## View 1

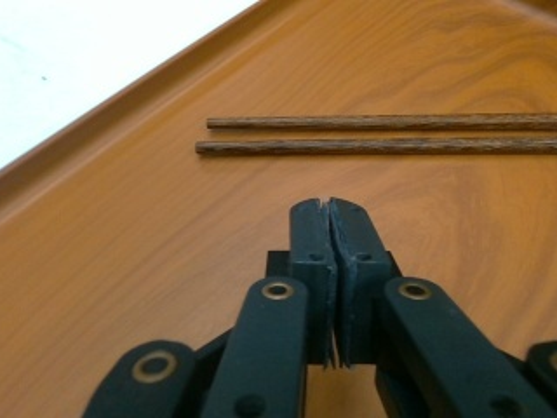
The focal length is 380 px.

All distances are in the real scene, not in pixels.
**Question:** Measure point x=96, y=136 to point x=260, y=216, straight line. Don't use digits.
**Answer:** Eight centimetres

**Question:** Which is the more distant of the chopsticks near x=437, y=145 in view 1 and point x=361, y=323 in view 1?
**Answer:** The chopsticks near x=437, y=145 in view 1

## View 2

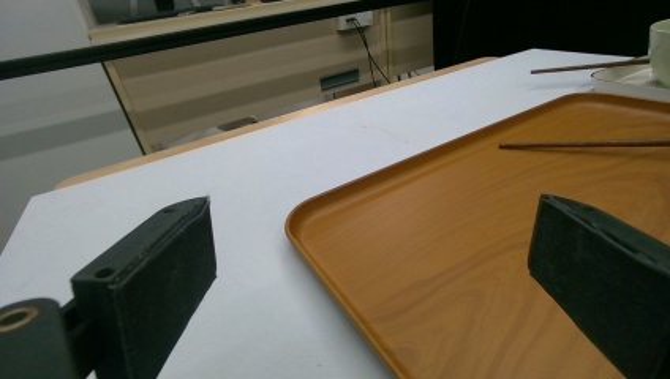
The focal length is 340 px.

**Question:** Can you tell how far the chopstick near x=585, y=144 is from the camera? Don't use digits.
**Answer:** Twenty-nine centimetres

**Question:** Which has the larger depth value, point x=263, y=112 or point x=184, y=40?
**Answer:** Point x=263, y=112

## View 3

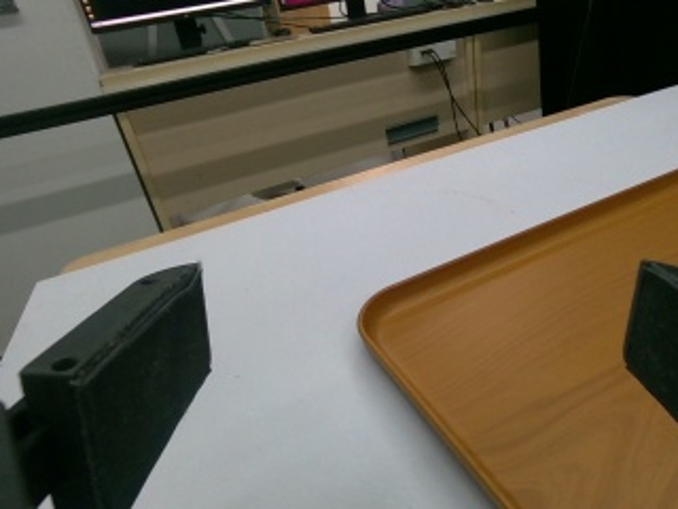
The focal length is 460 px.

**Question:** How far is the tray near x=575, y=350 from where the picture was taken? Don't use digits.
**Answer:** Twenty centimetres

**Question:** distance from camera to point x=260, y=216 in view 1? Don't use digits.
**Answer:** Fourteen centimetres

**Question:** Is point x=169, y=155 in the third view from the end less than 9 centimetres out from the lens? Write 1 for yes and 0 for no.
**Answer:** 0

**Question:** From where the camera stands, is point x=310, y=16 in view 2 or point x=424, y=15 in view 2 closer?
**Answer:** Point x=310, y=16 in view 2

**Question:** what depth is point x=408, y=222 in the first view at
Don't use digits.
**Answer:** Fourteen centimetres

